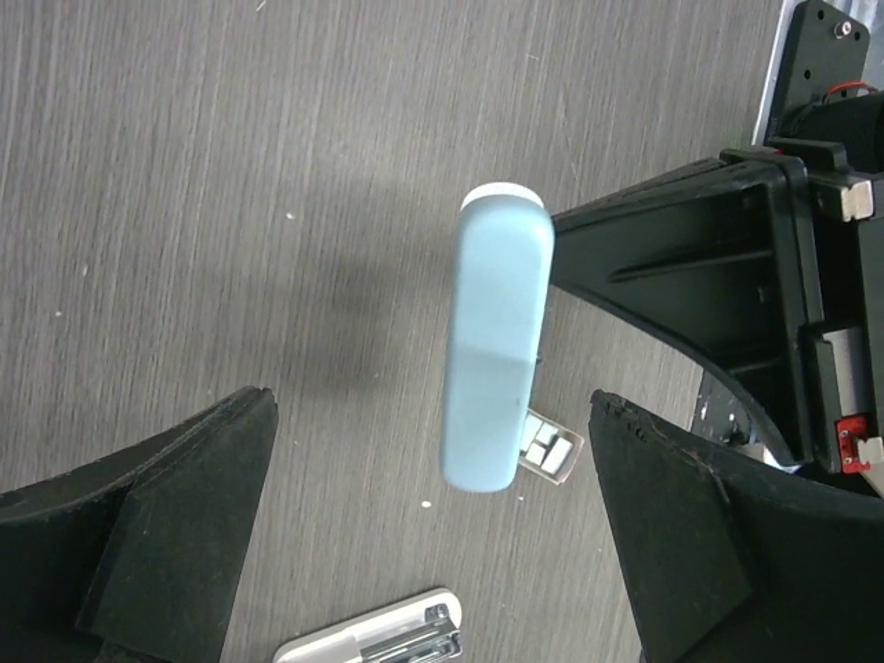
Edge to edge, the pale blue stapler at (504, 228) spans 2.7 cm.
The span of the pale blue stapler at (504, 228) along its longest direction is 10.4 cm.
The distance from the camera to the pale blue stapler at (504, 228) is 14.9 cm.
